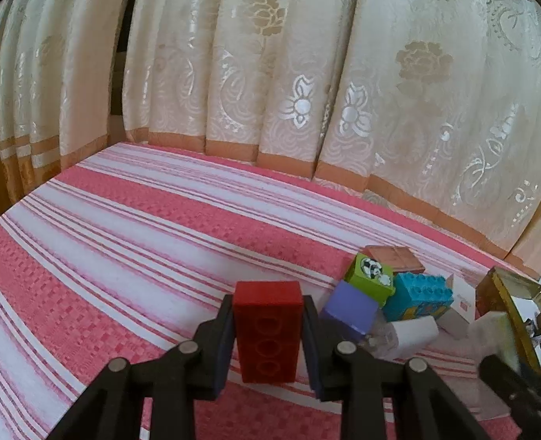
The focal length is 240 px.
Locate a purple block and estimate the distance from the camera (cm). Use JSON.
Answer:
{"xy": [349, 311], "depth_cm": 16.0}

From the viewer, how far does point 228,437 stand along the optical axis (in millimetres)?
89

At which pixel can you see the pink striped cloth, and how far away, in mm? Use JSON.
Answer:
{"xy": [117, 249], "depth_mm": 185}

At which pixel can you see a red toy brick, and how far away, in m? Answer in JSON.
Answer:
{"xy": [267, 329], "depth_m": 0.104}

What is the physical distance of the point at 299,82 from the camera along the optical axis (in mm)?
304

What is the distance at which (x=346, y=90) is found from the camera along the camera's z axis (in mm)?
291

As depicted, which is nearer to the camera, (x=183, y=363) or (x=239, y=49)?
(x=183, y=363)

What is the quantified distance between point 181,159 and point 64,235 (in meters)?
0.233

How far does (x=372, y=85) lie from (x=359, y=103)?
34mm

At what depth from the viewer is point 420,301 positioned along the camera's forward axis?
160 mm

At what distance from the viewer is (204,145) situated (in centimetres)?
40.2

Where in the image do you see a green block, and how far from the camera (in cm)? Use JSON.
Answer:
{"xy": [370, 278], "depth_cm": 17.9}

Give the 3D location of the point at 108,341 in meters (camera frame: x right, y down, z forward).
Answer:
(-0.108, 0.078, 0.116)

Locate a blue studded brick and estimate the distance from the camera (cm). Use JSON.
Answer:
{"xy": [418, 296], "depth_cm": 16.1}

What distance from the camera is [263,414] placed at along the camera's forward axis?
0.344 feet

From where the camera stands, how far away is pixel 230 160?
0.399m

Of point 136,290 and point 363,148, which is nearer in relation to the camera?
point 136,290

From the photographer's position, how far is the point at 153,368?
0.065m

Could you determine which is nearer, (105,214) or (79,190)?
(105,214)

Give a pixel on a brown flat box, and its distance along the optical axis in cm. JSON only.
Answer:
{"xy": [394, 258], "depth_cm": 23.3}

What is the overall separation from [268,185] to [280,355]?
0.269 meters

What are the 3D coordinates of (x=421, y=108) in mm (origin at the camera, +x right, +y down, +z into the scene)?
(235, -181, 294)

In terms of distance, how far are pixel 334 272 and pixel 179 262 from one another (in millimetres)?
143
